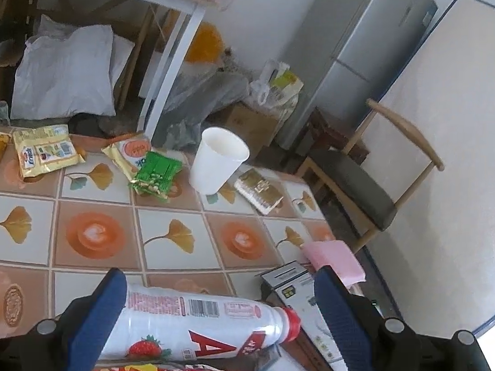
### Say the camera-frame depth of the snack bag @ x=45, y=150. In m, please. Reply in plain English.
The snack bag @ x=45, y=150 appears at a camera distance of 0.310 m.

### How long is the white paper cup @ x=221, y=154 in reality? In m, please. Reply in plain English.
Taking its longest dimension, the white paper cup @ x=221, y=154 measures about 0.102 m.

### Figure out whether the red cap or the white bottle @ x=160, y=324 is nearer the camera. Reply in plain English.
Of the white bottle @ x=160, y=324 and the red cap, the camera is closer to the white bottle.

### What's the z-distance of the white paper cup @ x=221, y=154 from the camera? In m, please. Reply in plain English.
Measured from the camera, the white paper cup @ x=221, y=154 is 0.371 m away.

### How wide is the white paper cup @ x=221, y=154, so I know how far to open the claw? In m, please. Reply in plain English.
The estimated width of the white paper cup @ x=221, y=154 is 0.063 m.

